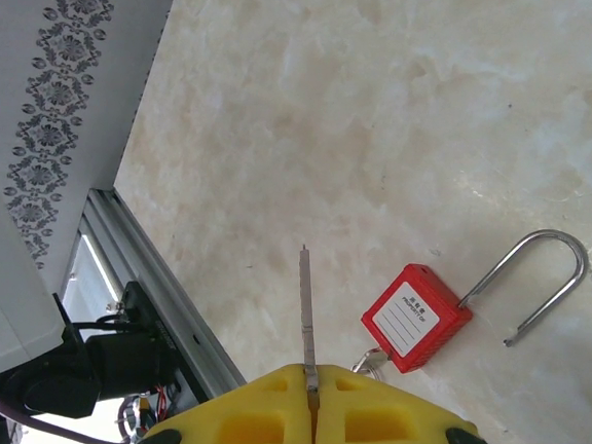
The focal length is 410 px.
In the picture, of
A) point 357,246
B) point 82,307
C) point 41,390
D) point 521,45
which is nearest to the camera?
point 521,45

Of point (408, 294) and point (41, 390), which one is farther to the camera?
point (41, 390)

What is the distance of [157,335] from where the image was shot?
0.412m

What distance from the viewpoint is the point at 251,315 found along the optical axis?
1.071ft

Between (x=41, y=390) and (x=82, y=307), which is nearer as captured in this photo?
(x=41, y=390)

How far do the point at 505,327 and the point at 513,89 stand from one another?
119 mm

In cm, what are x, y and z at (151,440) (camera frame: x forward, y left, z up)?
(6.1, 2.2, -3.3)

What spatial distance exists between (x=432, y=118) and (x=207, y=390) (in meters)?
0.291

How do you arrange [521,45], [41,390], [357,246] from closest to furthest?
[521,45] → [357,246] → [41,390]

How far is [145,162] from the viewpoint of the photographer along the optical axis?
1.610 ft

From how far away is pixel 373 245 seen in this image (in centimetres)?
25.2

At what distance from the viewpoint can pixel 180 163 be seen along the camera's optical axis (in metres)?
0.431

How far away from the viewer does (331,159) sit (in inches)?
11.17

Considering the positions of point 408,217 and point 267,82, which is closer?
point 408,217

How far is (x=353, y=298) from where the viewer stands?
25.8 centimetres

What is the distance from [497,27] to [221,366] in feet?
1.044

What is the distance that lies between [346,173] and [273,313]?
12.0cm

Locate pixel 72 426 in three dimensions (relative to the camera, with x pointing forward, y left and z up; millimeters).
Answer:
(553, 309, -283)

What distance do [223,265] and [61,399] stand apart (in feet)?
0.543

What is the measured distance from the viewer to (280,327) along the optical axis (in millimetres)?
302

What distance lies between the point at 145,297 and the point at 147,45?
1.148 feet

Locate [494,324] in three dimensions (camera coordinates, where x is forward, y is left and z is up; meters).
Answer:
(0.197, -0.099, -0.051)

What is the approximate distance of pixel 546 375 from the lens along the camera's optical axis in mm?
179
